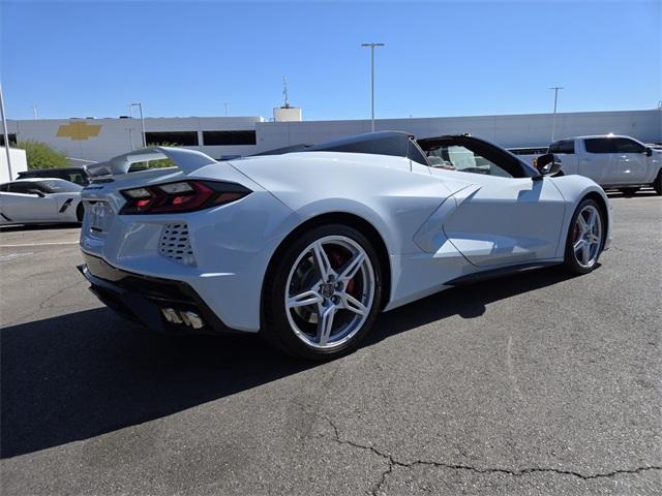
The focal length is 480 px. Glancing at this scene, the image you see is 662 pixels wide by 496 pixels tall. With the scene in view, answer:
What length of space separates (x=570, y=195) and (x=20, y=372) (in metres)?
4.63

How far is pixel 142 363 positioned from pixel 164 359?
136mm

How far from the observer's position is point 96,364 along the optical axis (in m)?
3.02

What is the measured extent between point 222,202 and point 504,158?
9.23ft

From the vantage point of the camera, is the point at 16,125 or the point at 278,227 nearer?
the point at 278,227

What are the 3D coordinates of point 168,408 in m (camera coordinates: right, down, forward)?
(-0.84, 0.83, 2.47)

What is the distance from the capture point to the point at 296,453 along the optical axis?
82.1 inches

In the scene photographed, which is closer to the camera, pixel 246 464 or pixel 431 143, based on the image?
pixel 246 464

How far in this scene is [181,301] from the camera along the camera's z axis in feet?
8.12

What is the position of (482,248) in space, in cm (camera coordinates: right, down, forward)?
(117, 0, 373)

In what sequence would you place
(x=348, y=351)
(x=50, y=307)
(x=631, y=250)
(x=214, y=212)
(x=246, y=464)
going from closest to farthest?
1. (x=246, y=464)
2. (x=214, y=212)
3. (x=348, y=351)
4. (x=50, y=307)
5. (x=631, y=250)

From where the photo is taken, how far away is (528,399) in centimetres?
247

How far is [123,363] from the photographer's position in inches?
119

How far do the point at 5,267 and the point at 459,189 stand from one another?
19.8 ft

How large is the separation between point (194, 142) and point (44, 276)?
2201 inches

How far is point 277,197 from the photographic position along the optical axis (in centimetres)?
264

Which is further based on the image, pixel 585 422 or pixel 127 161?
pixel 127 161

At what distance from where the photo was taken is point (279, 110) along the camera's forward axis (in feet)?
221

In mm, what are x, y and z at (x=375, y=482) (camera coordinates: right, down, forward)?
(177, 921, 1892)

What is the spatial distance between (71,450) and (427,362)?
192 cm

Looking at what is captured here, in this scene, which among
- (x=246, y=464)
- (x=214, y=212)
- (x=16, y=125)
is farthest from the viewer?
(x=16, y=125)

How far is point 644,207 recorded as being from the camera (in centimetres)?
1104

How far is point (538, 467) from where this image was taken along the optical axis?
6.39ft
